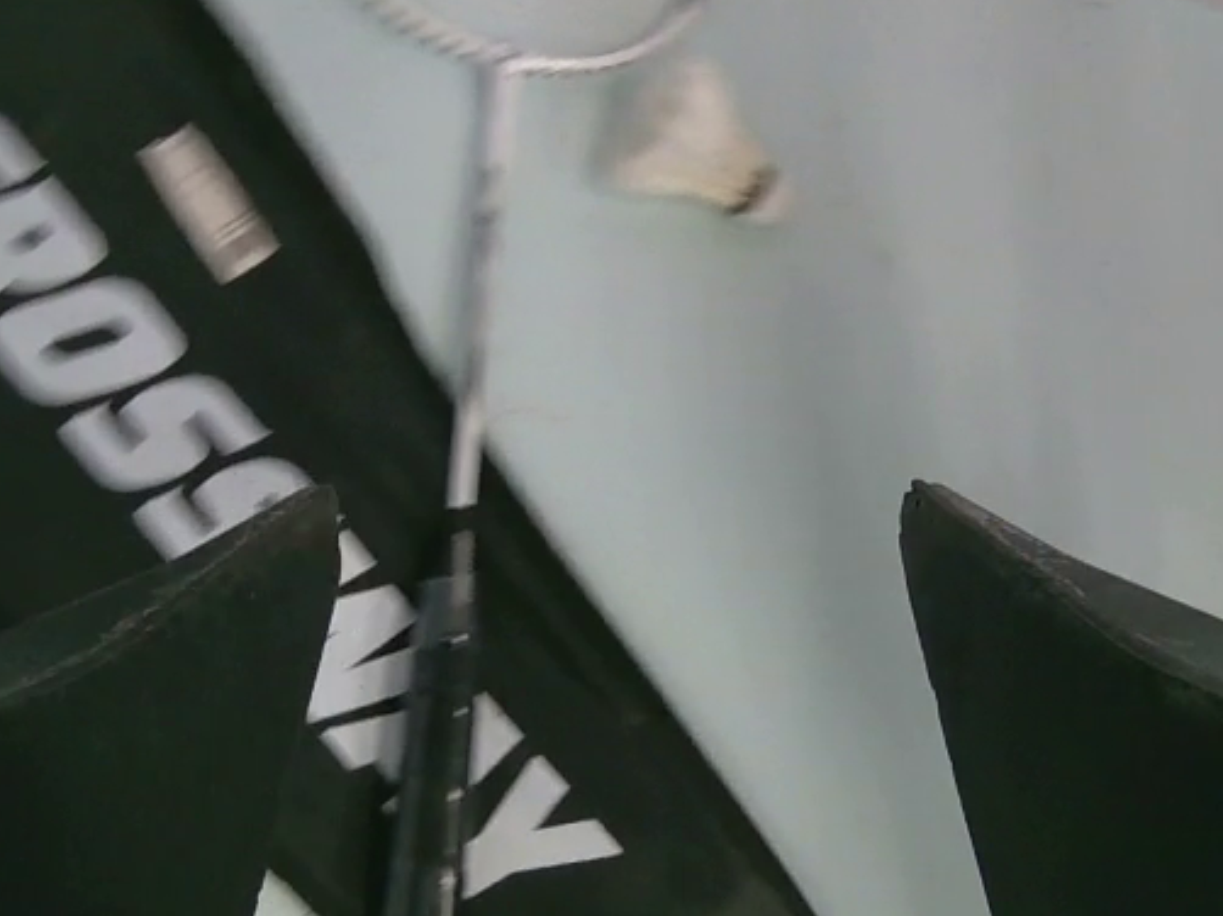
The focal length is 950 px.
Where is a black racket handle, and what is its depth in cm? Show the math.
Location: (432, 834)
Opposite edges: (403, 754), (469, 761)
Apparent span = sqrt((469 - 403)**2 + (761 - 754)**2) = 66 px
True span ~ 2.2 cm
Distance from the camera = focal length * true span / apparent span = 950 * 2.2 / 66 = 31.7 cm
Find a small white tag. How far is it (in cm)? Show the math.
Location: (215, 213)
Opposite edges: (166, 139), (251, 266)
Apparent span = sqrt((251 - 166)**2 + (266 - 139)**2) = 153 px
True span ~ 6.1 cm
Distance from the camera = focal length * true span / apparent span = 950 * 6.1 / 153 = 37.9 cm
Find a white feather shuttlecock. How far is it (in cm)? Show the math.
Location: (685, 144)
Opposite edges: (693, 198), (722, 77)
Apparent span = sqrt((722 - 693)**2 + (198 - 77)**2) = 124 px
True span ~ 5.5 cm
Distance from the camera = focal length * true span / apparent span = 950 * 5.5 / 124 = 42.1 cm
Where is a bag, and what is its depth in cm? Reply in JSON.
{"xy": [123, 327], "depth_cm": 35.3}
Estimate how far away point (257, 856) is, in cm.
12.0
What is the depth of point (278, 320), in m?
0.371
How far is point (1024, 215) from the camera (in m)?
0.534
